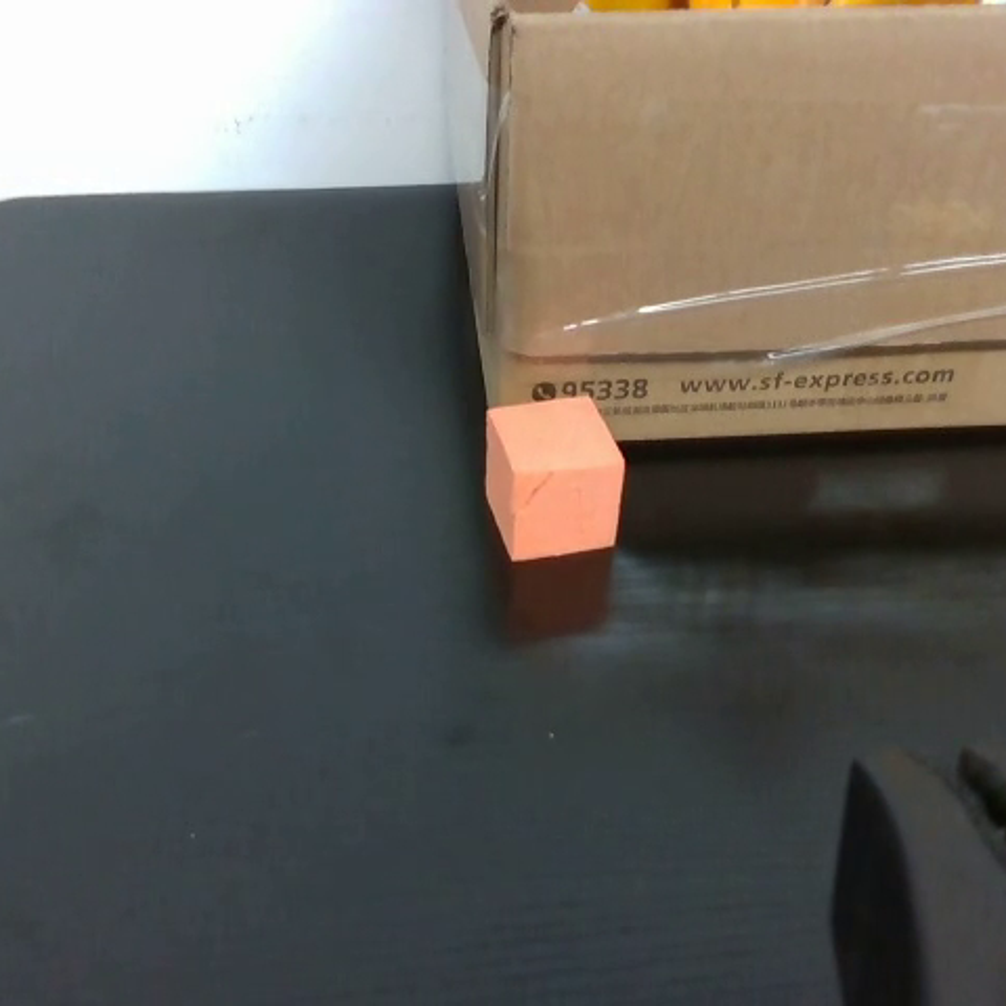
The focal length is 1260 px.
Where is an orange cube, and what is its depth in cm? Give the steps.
Pixel: (556, 480)
Endpoints: (545, 400), (565, 556)
Apparent size = √((565 − 545)² + (556 − 400)²) = 157 px
True size ≈ 5.2 cm
Distance from the camera = focal length × true size / apparent size = 1260 × 5.2 / 157 = 41.7 cm
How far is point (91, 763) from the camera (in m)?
0.351
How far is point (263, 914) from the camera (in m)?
0.313
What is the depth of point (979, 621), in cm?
38.6
